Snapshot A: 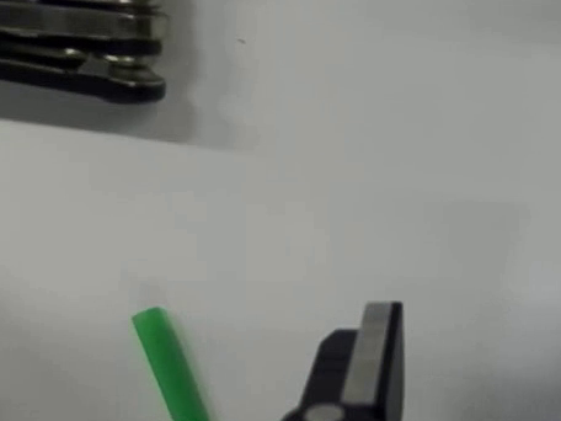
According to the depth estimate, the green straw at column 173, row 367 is 243 millimeters from the camera.
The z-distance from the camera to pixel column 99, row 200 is 243 millimeters.
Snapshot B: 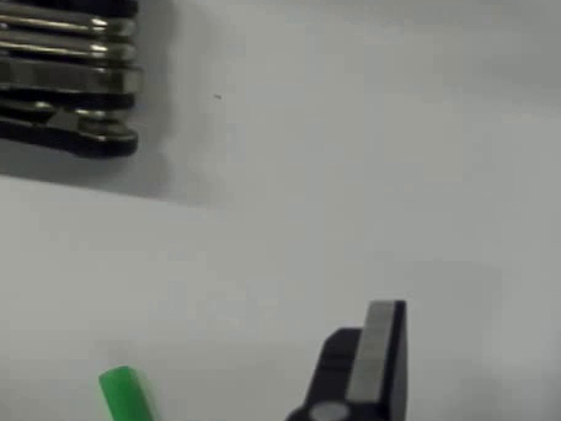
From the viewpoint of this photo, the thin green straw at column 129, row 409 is 235 millimeters away.
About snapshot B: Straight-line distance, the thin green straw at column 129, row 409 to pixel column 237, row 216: 61 millimeters.
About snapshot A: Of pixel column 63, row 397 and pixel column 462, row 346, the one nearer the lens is pixel column 462, row 346.
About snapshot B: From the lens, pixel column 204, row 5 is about 213 millimeters away.
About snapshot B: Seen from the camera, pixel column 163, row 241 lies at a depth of 228 millimeters.
